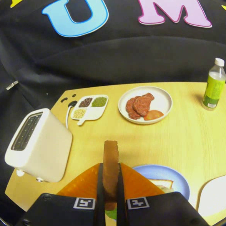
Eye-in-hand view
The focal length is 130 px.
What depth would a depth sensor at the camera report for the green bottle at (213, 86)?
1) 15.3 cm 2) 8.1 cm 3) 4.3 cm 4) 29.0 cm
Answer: 4
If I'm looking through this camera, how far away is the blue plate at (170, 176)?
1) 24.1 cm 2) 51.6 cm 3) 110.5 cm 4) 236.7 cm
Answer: 1
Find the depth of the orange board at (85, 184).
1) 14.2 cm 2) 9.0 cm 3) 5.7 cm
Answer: 2
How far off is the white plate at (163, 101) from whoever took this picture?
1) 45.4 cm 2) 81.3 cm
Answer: 1
